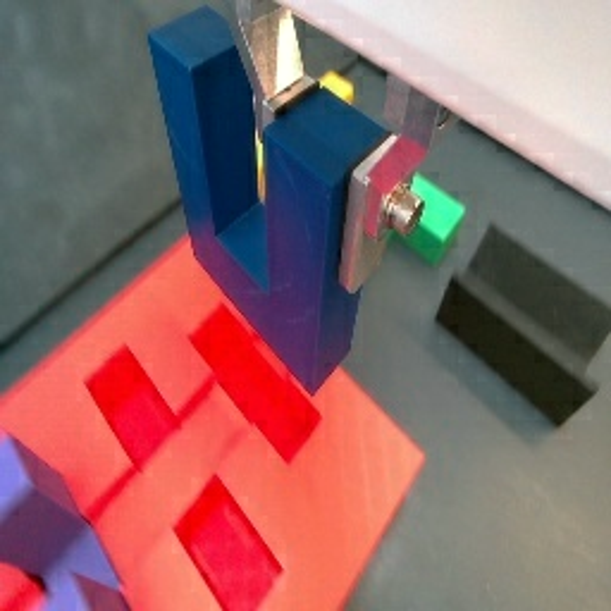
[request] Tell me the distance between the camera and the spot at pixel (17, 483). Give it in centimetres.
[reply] 18 cm from the camera.
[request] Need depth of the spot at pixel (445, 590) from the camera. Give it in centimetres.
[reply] Depth: 25 cm.
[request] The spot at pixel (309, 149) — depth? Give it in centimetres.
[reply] Estimated at 13 cm.
